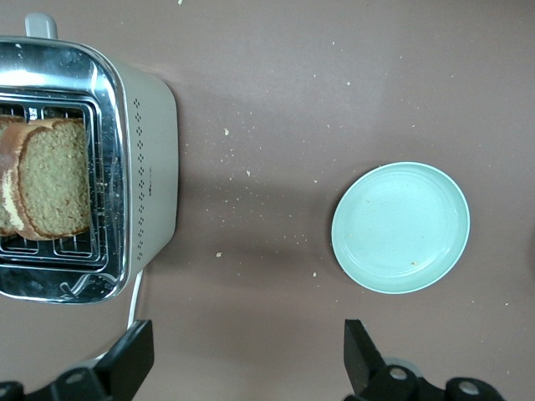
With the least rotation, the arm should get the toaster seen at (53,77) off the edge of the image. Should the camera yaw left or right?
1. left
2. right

2

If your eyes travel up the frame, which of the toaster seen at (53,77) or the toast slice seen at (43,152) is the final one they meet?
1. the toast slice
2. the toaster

2

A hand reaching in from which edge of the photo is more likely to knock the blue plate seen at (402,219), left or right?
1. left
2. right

2

